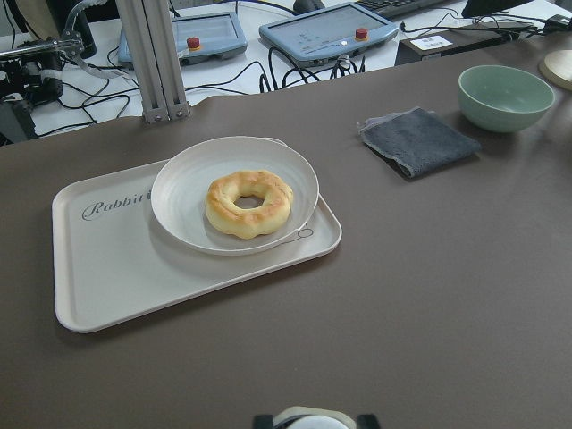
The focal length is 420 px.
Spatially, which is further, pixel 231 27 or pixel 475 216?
pixel 231 27

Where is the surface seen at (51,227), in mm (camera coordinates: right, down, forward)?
(-278, 13, 492)

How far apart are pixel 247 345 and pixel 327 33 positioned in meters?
0.862

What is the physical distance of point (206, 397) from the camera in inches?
14.12

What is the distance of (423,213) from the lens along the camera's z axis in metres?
0.508

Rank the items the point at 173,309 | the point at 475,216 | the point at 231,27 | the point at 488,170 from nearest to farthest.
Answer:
1. the point at 173,309
2. the point at 475,216
3. the point at 488,170
4. the point at 231,27

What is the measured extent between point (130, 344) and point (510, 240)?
0.425 meters

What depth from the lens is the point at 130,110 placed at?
0.852 meters

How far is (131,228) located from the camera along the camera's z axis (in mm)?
488

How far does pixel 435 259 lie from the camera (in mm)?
460

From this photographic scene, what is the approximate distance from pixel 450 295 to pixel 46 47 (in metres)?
0.852

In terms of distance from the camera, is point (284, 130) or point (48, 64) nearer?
point (284, 130)

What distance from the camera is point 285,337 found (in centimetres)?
39.7

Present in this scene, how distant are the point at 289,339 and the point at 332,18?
3.086ft

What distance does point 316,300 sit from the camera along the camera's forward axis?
42.4 cm

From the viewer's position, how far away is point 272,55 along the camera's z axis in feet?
3.306

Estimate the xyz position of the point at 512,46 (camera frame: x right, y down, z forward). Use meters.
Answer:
(0.447, -0.338, 0.820)

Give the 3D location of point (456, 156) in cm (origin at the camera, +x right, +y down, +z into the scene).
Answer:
(23.1, -8.2, 56.6)

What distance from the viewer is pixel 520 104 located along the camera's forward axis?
2.091ft

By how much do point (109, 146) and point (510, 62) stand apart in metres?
0.721

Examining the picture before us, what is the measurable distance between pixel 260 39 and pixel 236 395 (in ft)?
3.058

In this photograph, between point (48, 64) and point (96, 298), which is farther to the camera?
point (48, 64)

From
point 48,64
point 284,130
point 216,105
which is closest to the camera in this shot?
point 284,130
